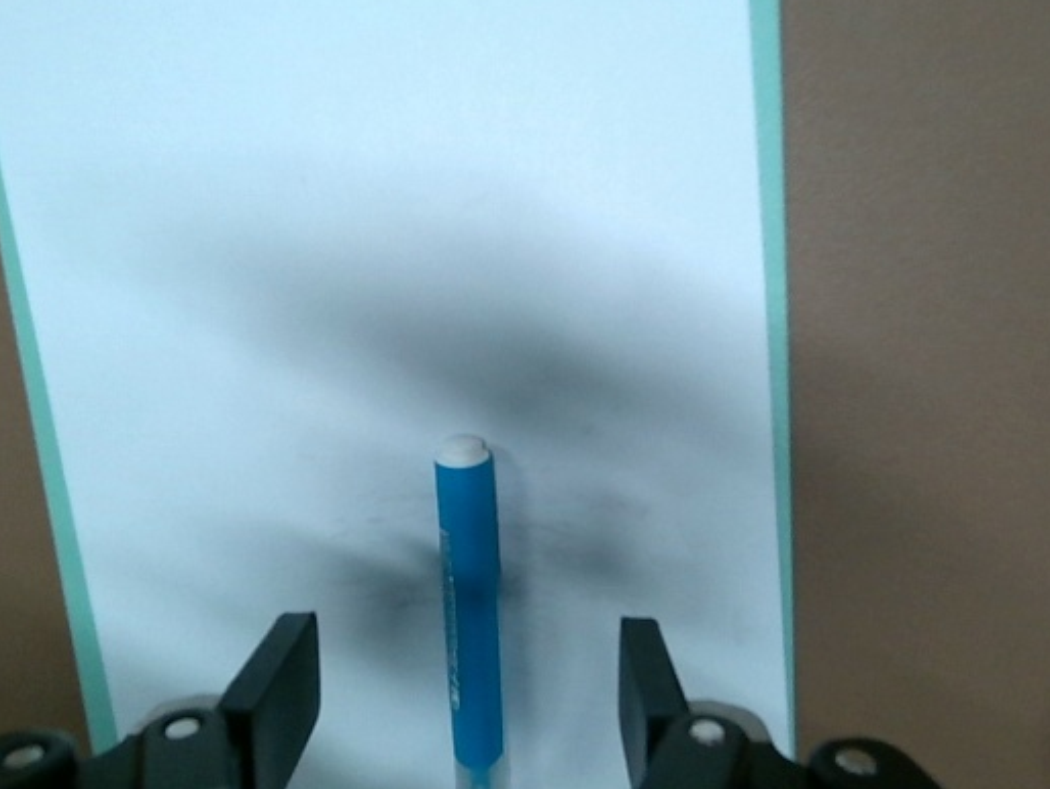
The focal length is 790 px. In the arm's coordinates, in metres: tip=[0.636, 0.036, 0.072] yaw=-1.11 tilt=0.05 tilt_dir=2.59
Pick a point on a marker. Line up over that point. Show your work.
Marker: pixel (464, 591)
Going straight down, the gripper lands at: (493, 555)
Offset right in the picture ≈ -0.008 m
Offset up in the picture ≈ -0.009 m
Picture right, in the arm's axes = (cos(yaw), sin(yaw)) = (cos(-1.11), sin(-1.11)) = (0.445, -0.896)
Picture up, in the arm's axes = (-sin(yaw), cos(yaw)) = (0.896, 0.445)
Move = offset right × picture right + offset up × picture up = -0.008 × (0.445, -0.896) + (-0.009) × (0.896, 0.445) = (-0.012, 0.003) m
Target = tip + move = (0.636, 0.036) + (-0.012, 0.003) = (0.624, 0.039) m
Distance to move = √((-0.012)² + 0.003²) = 0.012 m
Lined up already (within 0.02 m)? 0.012 < 0.02, so yes
